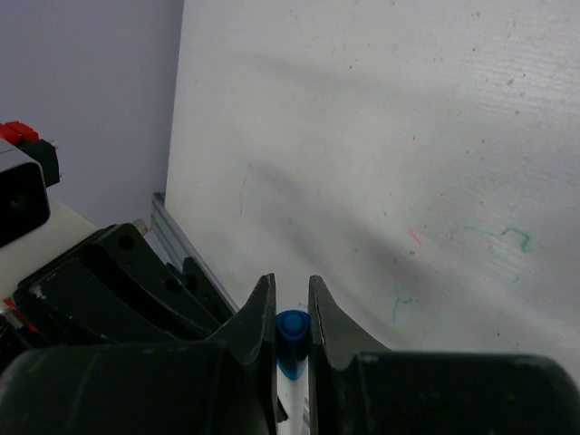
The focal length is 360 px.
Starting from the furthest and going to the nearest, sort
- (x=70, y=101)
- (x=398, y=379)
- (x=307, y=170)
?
(x=70, y=101), (x=307, y=170), (x=398, y=379)

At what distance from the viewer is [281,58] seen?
0.334 metres

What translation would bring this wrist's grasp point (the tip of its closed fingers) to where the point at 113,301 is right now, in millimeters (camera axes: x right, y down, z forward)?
(-83, 18, 13)

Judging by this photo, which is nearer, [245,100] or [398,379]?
[398,379]

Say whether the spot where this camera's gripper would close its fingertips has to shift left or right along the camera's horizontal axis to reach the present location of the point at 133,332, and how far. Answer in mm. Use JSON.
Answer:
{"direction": "left", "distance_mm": 72}

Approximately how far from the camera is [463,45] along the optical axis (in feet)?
0.651

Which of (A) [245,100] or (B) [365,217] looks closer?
(B) [365,217]

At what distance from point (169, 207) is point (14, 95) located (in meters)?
0.260

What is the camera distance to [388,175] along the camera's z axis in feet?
0.806

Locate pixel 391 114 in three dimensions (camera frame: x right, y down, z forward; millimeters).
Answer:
(63, -73, 240)

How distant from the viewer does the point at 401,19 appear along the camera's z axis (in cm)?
23.0

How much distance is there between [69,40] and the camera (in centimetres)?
49.3

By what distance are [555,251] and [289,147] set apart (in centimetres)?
22.7

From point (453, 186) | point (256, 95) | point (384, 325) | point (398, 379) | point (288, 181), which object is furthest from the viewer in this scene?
point (256, 95)

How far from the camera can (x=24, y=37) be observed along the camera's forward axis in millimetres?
465

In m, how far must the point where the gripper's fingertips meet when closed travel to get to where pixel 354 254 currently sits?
0.134

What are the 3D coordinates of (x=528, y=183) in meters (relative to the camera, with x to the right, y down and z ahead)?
(0.116, -0.020, 0.177)

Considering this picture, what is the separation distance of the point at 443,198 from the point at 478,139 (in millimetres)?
38

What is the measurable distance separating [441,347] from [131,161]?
0.580 metres

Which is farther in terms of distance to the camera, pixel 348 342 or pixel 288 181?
pixel 288 181

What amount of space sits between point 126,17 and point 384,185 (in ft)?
1.630

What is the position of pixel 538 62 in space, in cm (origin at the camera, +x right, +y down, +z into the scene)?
(11.7, -7.7, 17.0)

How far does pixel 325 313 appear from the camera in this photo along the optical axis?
10.1 centimetres

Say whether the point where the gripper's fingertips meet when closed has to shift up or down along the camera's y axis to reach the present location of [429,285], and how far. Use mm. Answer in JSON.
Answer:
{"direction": "down", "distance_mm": 22}

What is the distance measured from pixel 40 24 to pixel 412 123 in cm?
52.0

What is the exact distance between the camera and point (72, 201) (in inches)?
23.37

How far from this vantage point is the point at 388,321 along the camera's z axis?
0.253 m
